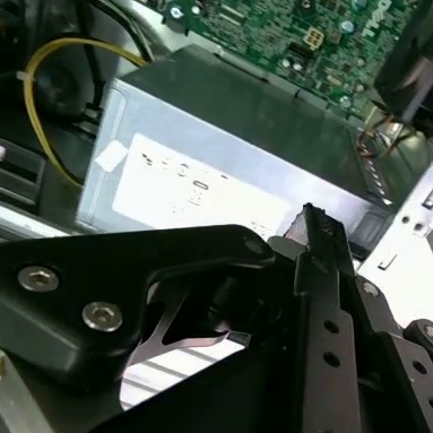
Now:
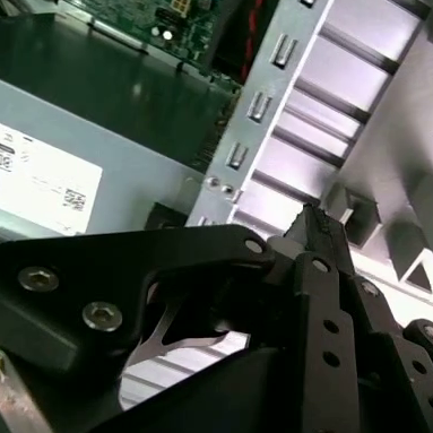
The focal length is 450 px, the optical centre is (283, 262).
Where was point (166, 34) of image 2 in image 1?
[296, 65]
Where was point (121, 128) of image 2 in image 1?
[308, 166]
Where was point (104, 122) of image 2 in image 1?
[295, 161]
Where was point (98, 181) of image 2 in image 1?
[284, 215]
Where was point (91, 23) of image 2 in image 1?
[217, 53]
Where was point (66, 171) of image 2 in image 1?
[253, 205]
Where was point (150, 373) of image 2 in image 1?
hidden
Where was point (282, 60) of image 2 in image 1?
out of view
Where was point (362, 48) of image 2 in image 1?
out of view
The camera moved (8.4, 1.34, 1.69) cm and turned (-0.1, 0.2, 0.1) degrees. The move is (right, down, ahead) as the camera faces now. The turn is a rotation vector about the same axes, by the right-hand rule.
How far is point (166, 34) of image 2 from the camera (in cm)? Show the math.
Match in image 1: (296, 65)
Lens distortion: small
Corrected for the turn = (296, 65) rotated by (0.1, -0.2, -0.1) degrees = (294, 64)
Shift in x = 294 - 166 = 128 px
Pixels from centre = 294 - 283 = 11 px
Depth = (focal length × move right - pixels from centre × move ahead) / shift = (450 × 8.4 - 11 × 1.69) / 128 = (3780 - 18.59) / 128 = 3761.41 / 128 = 29.4 cm
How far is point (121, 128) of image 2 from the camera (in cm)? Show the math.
Match in image 1: (308, 166)
Lens distortion: small
Corrected for the turn = (308, 166) rotated by (0.1, -0.2, -0.1) degrees = (306, 165)
Shift in x = 306 - 121 = 185 px
Pixels from centre = 306 - 283 = 23 px
Depth = (focal length × move right - pixels from centre × move ahead) / shift = (450 × 8.4 - 23 × 1.69) / 185 = (3780 - 38.87) / 185 = 3741.13 / 185 = 20.2 cm
